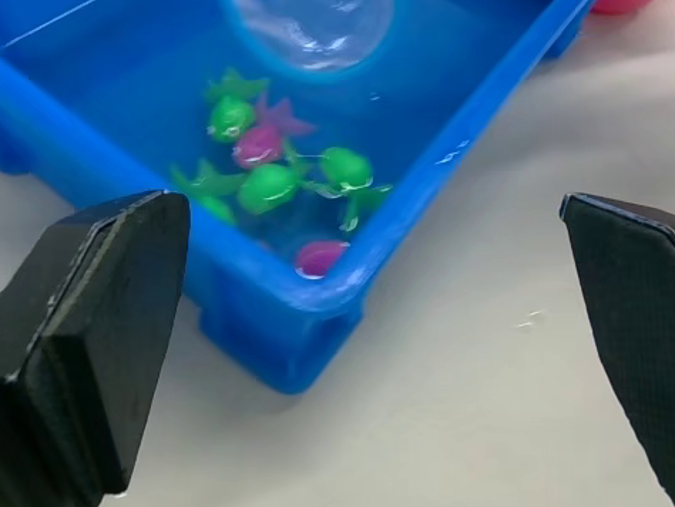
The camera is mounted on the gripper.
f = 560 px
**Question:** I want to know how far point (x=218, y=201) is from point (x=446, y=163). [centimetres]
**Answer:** 9.4 centimetres

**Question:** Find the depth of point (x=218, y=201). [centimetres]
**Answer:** 21.8 centimetres

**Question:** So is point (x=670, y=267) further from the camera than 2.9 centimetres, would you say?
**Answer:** Yes

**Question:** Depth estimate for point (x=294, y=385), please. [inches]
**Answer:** 7.7 inches

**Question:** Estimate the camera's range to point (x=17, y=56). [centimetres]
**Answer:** 23.3 centimetres

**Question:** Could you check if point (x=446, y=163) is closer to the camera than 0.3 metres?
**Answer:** Yes

